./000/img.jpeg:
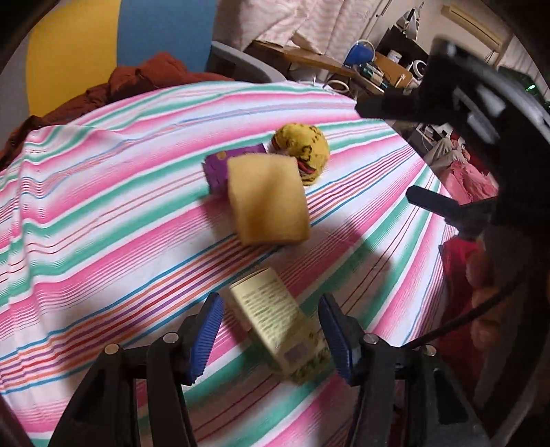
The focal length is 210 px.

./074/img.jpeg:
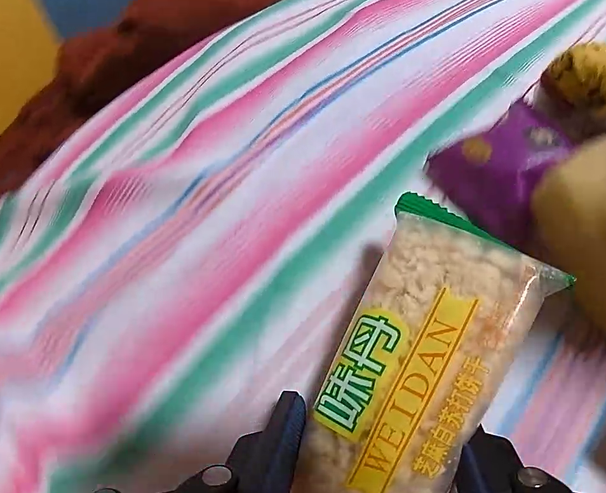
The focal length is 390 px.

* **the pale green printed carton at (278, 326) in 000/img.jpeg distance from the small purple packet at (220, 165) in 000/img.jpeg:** 14 centimetres.
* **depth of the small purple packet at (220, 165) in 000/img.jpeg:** 18 centimetres.
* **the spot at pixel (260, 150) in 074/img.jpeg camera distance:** 19 centimetres.
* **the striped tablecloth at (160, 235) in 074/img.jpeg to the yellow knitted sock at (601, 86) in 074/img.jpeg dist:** 21 centimetres.
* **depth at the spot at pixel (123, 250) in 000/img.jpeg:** 14 centimetres.
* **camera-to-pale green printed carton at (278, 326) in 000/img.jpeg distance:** 11 centimetres.
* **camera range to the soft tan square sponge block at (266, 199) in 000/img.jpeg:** 15 centimetres.
